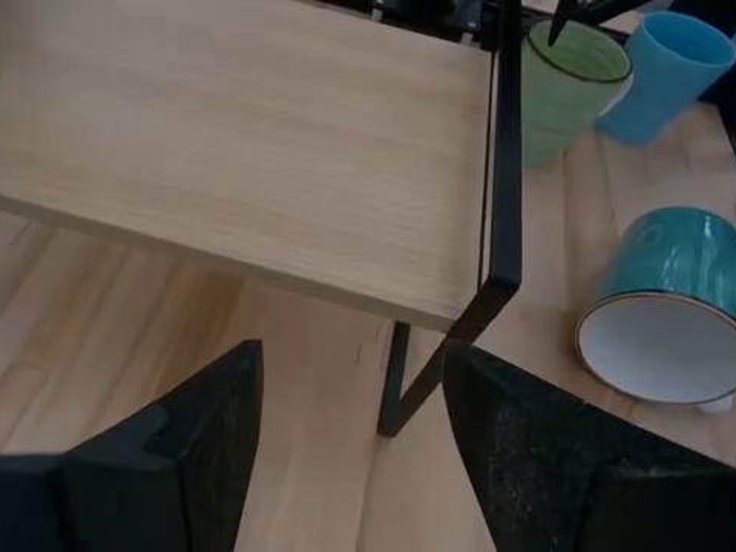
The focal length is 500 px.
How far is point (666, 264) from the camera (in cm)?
31.1
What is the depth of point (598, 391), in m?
0.353
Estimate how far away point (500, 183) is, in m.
0.194
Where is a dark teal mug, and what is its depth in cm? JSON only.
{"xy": [666, 345], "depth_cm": 32.0}
